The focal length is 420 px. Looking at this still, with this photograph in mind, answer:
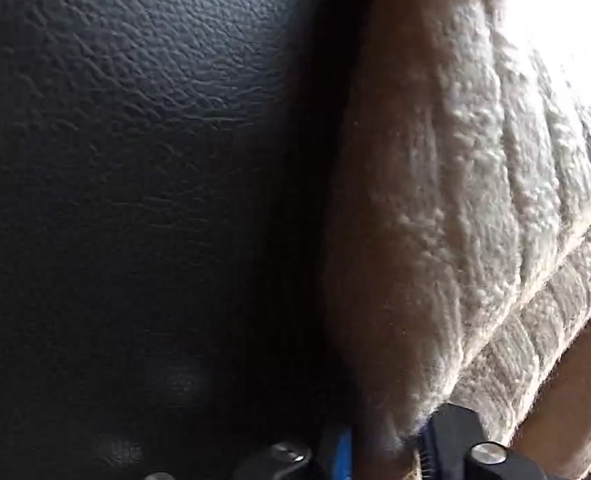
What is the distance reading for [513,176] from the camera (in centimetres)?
9.2

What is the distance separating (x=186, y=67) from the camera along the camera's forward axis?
7.6 cm

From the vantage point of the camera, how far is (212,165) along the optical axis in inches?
3.39

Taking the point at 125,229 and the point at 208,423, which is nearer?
the point at 125,229

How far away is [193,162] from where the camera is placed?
0.083 metres

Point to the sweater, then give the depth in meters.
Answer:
[494, 163], 0.091 meters

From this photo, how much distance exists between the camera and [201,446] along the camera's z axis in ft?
0.313

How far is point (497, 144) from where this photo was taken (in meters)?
0.091

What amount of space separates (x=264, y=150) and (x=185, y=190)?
0.021 m

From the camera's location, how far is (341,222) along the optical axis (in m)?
0.102

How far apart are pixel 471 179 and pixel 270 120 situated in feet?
0.157

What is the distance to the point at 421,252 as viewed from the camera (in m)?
0.090

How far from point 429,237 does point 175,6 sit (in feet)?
0.238

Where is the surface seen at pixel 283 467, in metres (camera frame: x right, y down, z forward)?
(-0.004, 0.048, 0.081)

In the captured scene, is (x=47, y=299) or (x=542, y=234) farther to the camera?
(x=542, y=234)

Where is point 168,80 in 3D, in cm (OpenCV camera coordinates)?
(-2.5, -3.0, 7.5)

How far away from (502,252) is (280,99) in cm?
6.4
